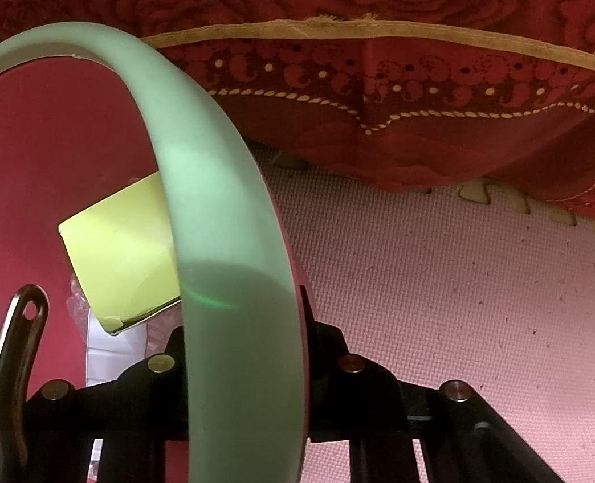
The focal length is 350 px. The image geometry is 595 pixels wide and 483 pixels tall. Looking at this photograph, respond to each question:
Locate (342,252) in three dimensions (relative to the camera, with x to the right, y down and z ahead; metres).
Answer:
(0.032, 0.008, 0.249)

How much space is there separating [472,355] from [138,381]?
0.224 metres

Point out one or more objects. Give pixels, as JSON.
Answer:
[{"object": "yellow-green box", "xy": [121, 257]}]

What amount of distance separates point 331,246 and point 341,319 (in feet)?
0.173

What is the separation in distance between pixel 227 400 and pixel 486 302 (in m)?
0.221

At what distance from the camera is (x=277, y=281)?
71 millimetres

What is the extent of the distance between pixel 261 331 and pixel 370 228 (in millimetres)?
193

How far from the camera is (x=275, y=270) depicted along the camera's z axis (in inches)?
2.83

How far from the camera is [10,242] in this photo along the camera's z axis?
0.166 metres

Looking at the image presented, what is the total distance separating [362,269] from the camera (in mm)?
245

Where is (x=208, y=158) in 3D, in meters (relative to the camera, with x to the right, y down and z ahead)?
(-0.020, -0.019, 0.075)

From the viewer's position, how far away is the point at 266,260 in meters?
0.072

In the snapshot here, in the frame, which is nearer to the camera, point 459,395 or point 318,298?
point 459,395

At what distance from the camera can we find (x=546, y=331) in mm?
208

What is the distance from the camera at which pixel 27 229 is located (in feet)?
0.565

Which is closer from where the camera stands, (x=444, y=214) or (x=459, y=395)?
(x=459, y=395)

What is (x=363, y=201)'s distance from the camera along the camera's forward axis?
0.250m
